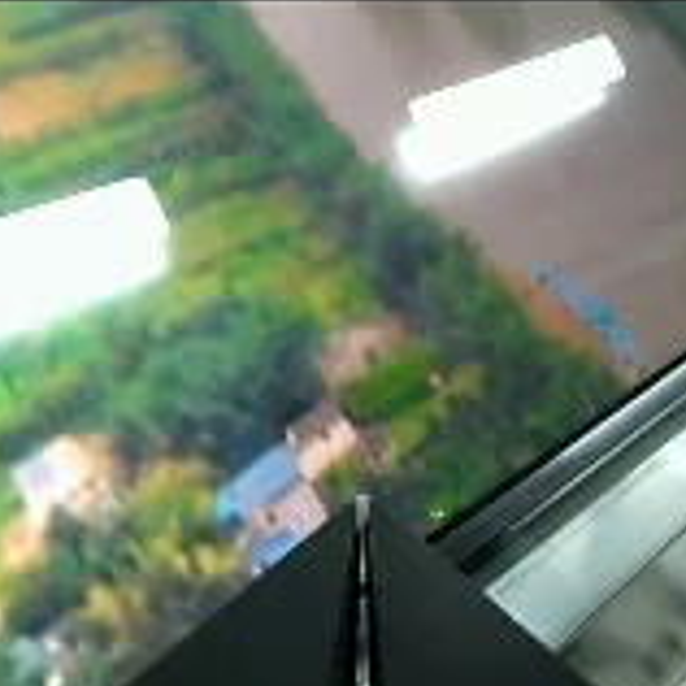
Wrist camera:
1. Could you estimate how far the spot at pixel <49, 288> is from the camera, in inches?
14.0 in
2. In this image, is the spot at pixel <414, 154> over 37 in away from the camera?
No
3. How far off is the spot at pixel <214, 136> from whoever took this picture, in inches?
16.2 in
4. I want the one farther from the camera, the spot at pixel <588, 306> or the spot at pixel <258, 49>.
The spot at pixel <588, 306>
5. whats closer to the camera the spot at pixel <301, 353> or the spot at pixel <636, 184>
The spot at pixel <301, 353>
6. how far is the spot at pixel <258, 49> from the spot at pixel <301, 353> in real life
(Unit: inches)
5.1 in
